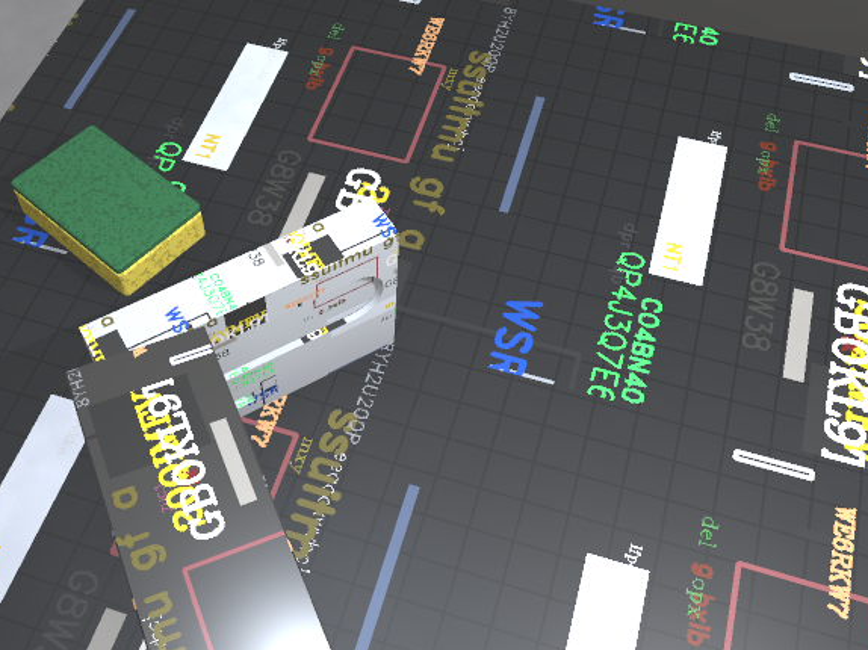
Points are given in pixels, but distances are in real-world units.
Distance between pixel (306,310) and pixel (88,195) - 7.3 in
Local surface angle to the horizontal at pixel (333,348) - 90°
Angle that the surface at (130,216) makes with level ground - 0°
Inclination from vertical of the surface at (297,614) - 90°
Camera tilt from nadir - 34°
